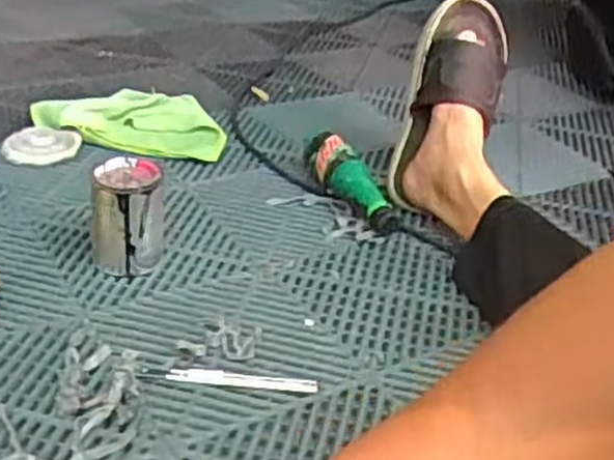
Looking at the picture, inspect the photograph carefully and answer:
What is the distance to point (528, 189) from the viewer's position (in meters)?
1.067

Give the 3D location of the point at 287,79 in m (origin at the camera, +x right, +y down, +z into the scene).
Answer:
(-0.031, -0.245, 1.306)

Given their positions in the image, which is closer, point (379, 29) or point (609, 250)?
point (609, 250)

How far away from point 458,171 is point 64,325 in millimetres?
445

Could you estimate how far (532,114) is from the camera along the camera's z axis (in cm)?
126.2

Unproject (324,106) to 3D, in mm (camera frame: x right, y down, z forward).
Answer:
(26, -192, 1244)

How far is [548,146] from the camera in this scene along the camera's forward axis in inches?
47.19

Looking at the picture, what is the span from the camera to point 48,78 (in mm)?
1227

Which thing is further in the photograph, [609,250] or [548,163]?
[548,163]

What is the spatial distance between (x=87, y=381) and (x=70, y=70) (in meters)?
0.720

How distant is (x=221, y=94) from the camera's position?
1.230 metres

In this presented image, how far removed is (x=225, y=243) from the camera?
894 mm

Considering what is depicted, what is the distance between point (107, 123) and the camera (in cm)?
106.5

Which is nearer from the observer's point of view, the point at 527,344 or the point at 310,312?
the point at 527,344

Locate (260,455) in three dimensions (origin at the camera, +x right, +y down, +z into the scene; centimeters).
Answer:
(-3.7, 18.0, 64.1)

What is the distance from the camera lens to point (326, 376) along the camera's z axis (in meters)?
0.719

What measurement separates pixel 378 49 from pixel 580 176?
1.668 ft

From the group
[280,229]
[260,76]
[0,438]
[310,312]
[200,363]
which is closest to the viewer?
[0,438]

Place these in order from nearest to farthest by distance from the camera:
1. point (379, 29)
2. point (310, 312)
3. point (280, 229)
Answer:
point (310, 312), point (280, 229), point (379, 29)

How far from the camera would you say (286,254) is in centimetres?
88.3

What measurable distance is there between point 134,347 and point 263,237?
9.31 inches

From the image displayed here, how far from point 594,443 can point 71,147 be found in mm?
854

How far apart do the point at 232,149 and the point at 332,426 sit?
19.33 inches
